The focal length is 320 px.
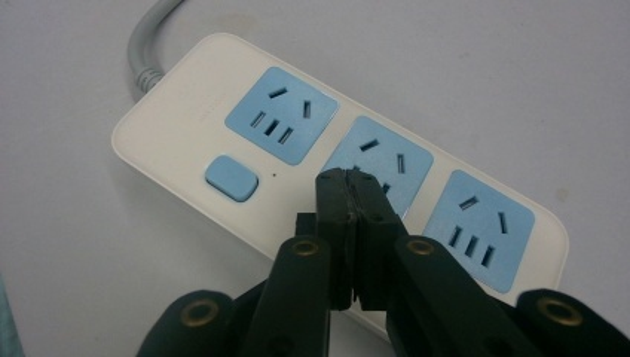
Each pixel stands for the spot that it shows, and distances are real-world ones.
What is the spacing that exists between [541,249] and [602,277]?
0.056 meters

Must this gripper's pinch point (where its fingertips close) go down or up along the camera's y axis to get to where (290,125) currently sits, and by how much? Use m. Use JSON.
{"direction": "up", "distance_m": 0.027}

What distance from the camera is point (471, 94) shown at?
171mm

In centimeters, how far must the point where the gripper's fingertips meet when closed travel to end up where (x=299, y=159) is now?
2.1

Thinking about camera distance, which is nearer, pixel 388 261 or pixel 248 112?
pixel 388 261

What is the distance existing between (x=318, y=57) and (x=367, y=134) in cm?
7.1

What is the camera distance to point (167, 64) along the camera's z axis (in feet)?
0.542

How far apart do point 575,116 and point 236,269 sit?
0.188 m

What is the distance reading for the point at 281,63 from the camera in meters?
0.135

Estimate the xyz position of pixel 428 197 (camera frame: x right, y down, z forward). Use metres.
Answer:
(0.041, 0.007, 0.117)

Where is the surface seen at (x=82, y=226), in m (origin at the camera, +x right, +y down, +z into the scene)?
(-0.097, 0.020, 0.134)

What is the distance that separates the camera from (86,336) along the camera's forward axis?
120 millimetres

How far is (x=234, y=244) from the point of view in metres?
0.135

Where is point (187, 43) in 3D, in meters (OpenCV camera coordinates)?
(-0.067, -0.071, 0.171)

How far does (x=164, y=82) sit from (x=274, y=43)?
6.9 centimetres

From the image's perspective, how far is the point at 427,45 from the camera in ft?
0.594

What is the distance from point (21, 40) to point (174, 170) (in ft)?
0.428

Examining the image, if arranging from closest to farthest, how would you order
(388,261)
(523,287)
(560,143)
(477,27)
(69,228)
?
(388,261) → (523,287) → (69,228) → (560,143) → (477,27)

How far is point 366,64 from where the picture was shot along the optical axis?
174 mm

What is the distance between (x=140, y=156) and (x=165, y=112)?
0.020m

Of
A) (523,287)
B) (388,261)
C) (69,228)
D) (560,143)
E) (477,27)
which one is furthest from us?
(477,27)

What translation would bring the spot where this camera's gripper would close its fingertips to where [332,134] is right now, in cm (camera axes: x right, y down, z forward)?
(-0.2, -2.3, 1.1)

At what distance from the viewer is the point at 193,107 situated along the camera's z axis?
0.125 m

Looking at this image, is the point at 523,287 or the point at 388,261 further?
the point at 523,287

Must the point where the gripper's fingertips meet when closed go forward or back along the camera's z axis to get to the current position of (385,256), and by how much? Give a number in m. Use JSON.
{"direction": "back", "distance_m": 0.038}

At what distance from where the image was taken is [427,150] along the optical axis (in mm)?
123

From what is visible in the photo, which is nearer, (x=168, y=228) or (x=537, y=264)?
(x=537, y=264)
